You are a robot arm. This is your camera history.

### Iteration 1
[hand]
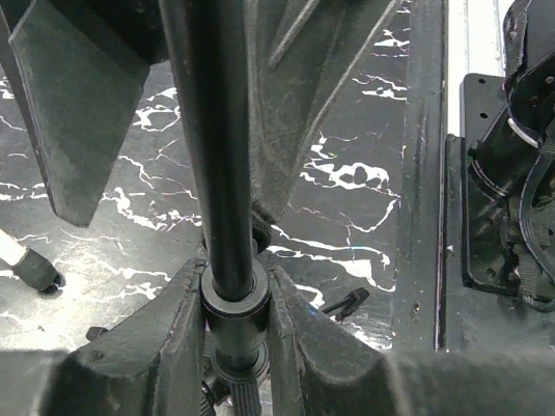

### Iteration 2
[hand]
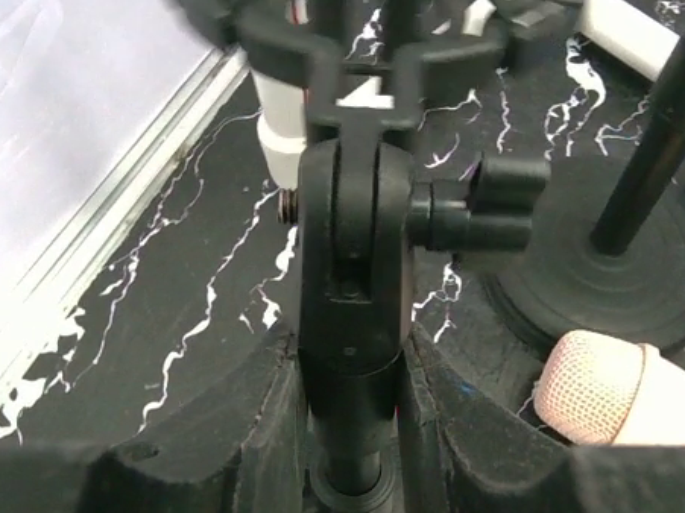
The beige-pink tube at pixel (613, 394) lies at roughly 23.6 cm from the camera.
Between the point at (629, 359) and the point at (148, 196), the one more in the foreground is the point at (629, 359).
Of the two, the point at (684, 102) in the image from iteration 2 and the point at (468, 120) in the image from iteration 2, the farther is the point at (468, 120) in the image from iteration 2.
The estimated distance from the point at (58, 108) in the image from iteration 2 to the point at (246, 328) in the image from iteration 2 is 15.3 cm.
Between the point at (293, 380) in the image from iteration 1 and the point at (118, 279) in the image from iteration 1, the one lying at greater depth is the point at (118, 279) in the image from iteration 1.
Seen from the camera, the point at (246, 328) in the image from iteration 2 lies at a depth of 30.7 cm.
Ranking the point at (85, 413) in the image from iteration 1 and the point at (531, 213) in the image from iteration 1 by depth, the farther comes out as the point at (531, 213) in the image from iteration 1.
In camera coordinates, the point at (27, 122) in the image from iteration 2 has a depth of 32.7 cm.
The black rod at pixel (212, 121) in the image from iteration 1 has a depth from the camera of 6.6 cm.
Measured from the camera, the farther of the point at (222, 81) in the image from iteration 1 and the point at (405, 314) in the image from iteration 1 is the point at (405, 314) in the image from iteration 1.
